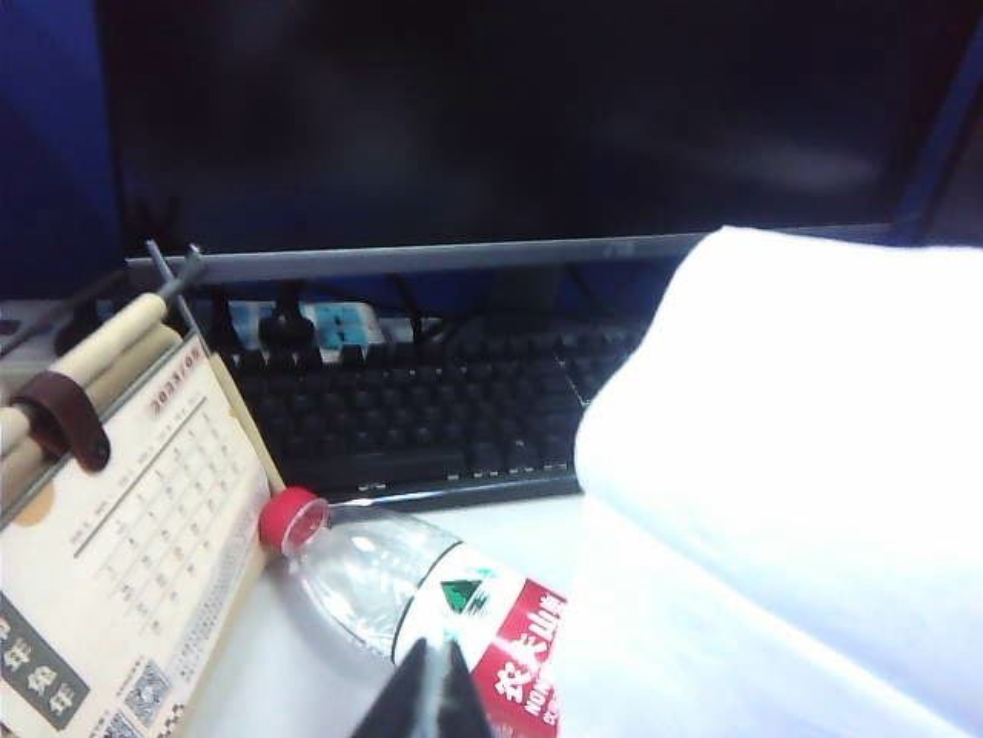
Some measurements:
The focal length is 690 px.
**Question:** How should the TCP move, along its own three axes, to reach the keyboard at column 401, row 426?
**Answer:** 0.060 m to the left, 0.169 m down, 0.310 m forward

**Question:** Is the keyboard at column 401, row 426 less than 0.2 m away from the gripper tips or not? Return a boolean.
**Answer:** False

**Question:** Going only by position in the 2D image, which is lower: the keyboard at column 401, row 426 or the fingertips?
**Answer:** The fingertips

